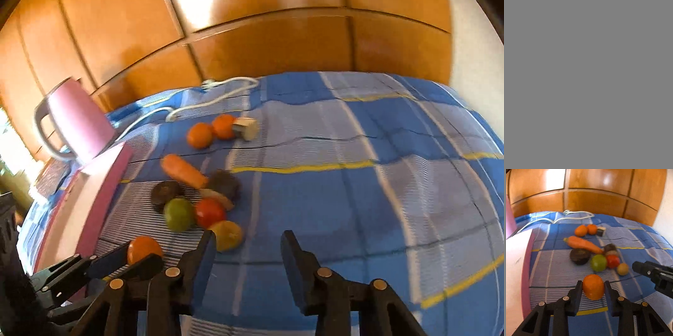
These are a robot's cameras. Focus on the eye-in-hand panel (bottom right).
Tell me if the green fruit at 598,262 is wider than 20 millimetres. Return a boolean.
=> true
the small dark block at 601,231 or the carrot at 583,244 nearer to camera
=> the carrot
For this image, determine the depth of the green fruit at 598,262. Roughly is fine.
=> 15 centimetres
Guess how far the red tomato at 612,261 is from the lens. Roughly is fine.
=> 16 centimetres
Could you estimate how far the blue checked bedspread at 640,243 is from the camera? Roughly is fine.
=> 28 centimetres
